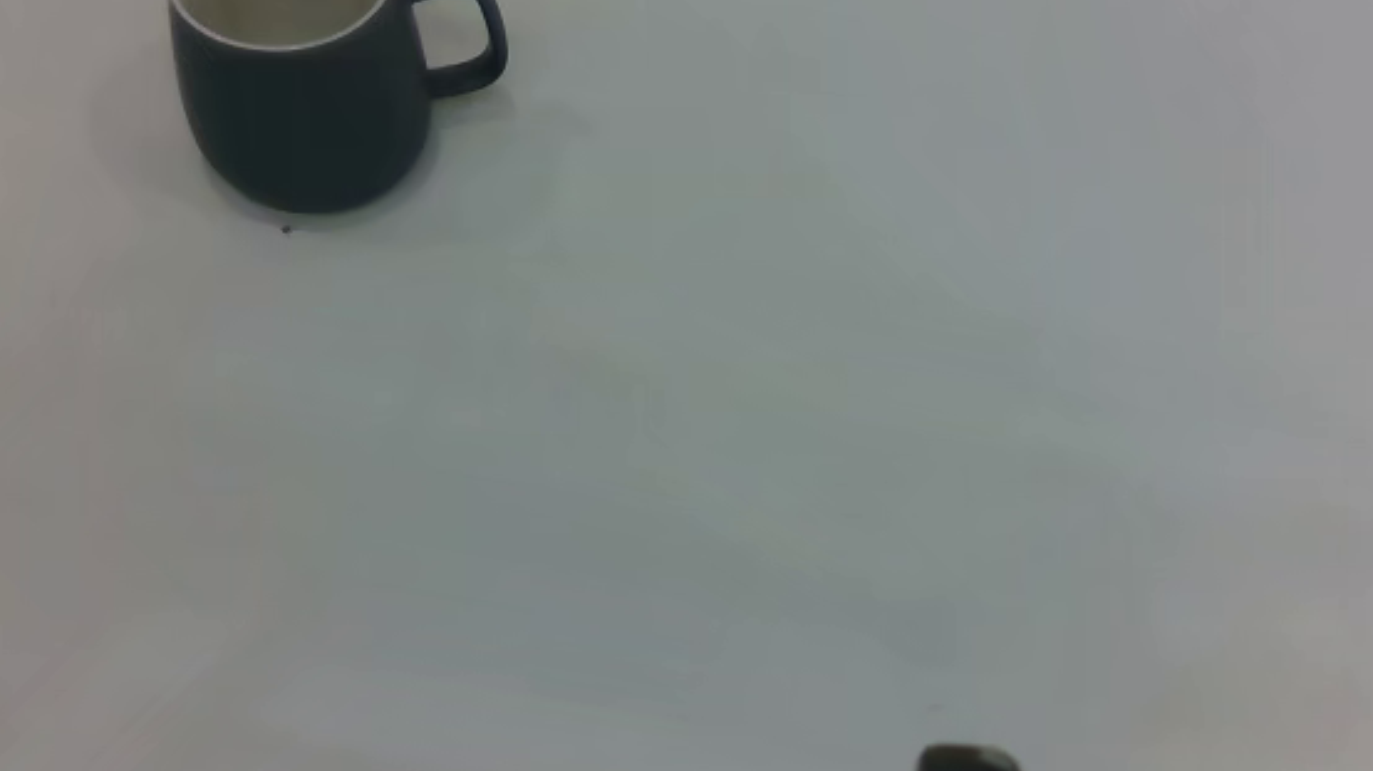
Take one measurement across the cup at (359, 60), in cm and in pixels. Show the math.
Real span ~ 13.0 cm
Opposite edges: (177, 60), (506, 60)
Span in pixels = 506 - 177 = 329 px
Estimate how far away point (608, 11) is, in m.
0.660
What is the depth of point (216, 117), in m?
0.554
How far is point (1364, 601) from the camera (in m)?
0.525
